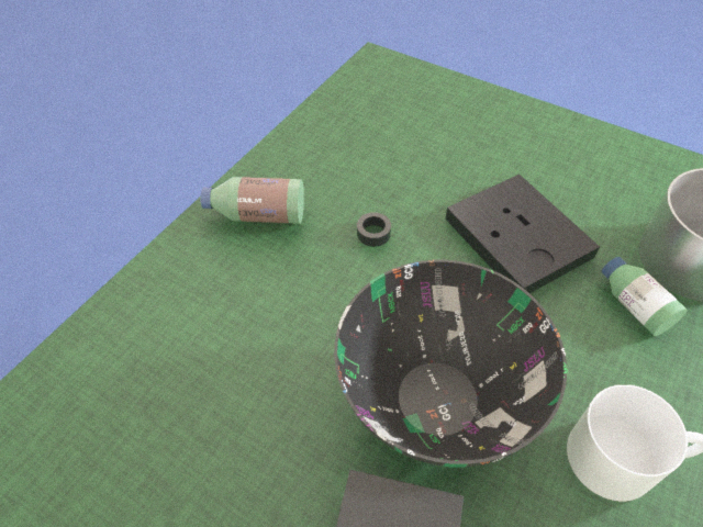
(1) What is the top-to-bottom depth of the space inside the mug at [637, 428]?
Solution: Around 74 mm.
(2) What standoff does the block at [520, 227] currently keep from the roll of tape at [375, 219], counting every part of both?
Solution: Around 83 mm.
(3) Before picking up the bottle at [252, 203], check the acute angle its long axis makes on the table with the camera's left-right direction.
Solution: Around 4°.
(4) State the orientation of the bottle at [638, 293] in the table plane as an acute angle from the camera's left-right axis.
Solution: Around 62°.
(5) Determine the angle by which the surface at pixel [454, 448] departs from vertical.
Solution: Around 39°.
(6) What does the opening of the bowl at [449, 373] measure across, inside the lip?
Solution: Around 223 mm.
